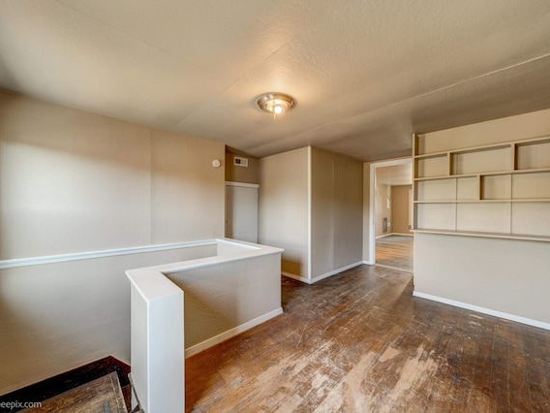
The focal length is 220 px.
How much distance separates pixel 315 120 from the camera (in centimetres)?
270

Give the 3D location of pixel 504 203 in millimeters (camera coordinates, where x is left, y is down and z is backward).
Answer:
(-2814, -42, -2721)

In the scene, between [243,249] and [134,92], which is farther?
[243,249]

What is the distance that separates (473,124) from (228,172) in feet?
12.4

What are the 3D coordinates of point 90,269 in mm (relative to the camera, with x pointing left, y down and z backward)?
(2089, 705, -2383)

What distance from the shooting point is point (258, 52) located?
58.6 inches

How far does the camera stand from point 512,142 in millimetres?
2516

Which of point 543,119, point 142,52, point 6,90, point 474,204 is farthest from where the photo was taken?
point 474,204

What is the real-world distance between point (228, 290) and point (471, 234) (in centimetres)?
303

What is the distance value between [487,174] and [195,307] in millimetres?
3603

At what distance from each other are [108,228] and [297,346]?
250 cm

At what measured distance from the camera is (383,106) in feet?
7.52

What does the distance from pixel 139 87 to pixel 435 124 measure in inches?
134

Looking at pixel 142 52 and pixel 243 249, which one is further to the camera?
pixel 243 249

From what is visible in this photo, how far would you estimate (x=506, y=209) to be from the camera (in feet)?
8.92

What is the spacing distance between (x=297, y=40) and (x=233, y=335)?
263cm

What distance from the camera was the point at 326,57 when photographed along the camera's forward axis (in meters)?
1.54

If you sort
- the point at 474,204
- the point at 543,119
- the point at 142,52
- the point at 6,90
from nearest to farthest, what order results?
the point at 142,52 → the point at 6,90 → the point at 543,119 → the point at 474,204

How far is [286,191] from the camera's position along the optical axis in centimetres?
426

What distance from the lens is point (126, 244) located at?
2666mm

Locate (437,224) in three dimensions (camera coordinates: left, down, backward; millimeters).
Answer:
(-2364, 262, -3219)

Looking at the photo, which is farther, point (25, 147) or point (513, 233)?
point (513, 233)

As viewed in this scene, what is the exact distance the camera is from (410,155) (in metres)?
4.35
